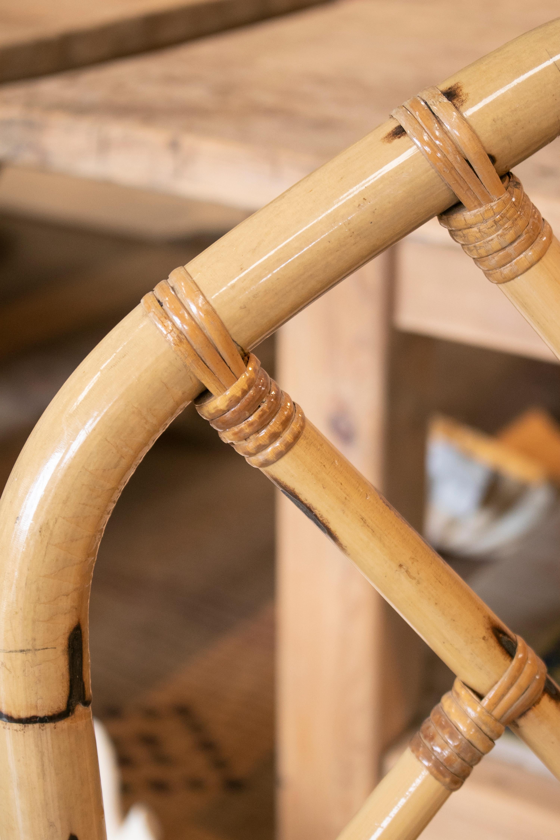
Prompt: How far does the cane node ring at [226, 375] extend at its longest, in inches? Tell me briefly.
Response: Roughly 2.6 inches.

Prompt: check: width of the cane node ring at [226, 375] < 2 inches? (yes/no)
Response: yes

